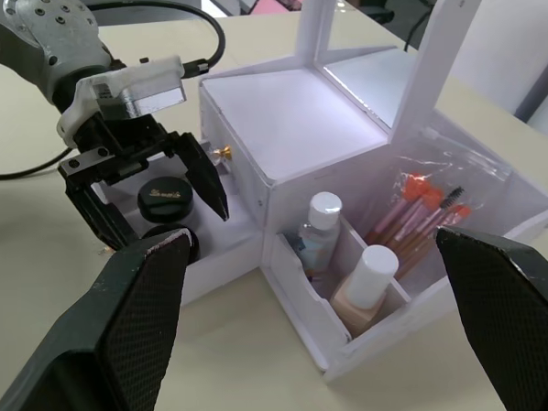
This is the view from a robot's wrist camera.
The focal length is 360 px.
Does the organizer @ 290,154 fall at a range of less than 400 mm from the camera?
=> yep
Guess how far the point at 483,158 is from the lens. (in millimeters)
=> 297 mm
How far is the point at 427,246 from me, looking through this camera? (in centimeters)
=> 31.8 cm
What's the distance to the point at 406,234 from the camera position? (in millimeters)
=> 319 mm
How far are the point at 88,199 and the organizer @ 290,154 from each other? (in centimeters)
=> 15.0 cm
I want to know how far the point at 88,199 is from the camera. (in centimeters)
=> 24.8 cm
